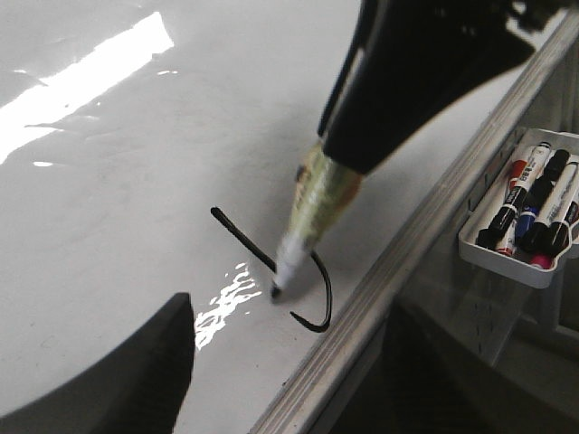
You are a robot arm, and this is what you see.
The separation between the fingertips and the marker located at 529,244 measures 14.4 in.
